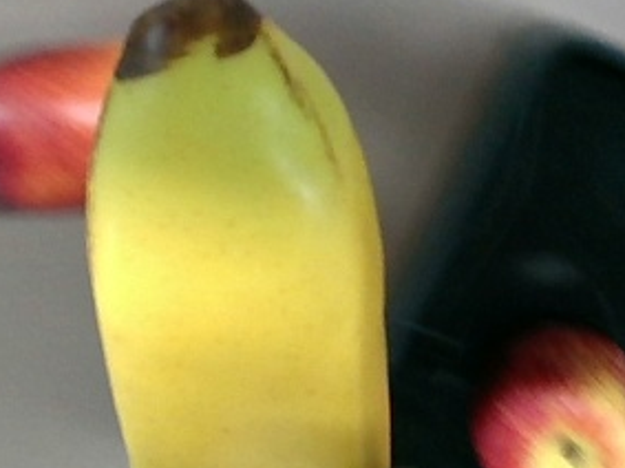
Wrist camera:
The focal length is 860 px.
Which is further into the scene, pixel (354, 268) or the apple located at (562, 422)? The apple located at (562, 422)
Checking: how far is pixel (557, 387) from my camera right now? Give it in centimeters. 32.0 cm
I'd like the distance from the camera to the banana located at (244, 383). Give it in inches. 4.2 in
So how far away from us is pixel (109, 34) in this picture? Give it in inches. 13.8 in
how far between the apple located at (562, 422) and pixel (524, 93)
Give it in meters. 0.128 m
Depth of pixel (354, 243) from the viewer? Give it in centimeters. 10.2 cm
